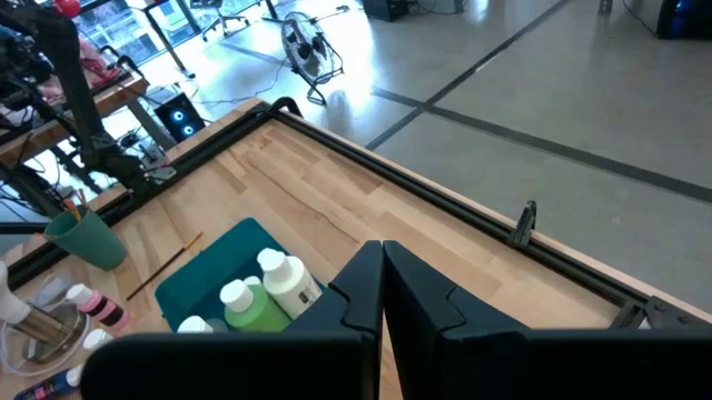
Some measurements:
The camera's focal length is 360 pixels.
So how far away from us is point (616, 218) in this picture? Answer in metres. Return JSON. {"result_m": 1.413}
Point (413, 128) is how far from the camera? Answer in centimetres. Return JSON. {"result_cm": 219.5}
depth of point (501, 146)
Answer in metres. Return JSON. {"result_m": 1.876}
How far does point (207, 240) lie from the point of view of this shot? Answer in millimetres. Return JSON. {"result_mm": 694}
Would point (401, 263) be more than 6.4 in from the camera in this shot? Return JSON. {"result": false}
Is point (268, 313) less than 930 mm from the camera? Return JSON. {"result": true}
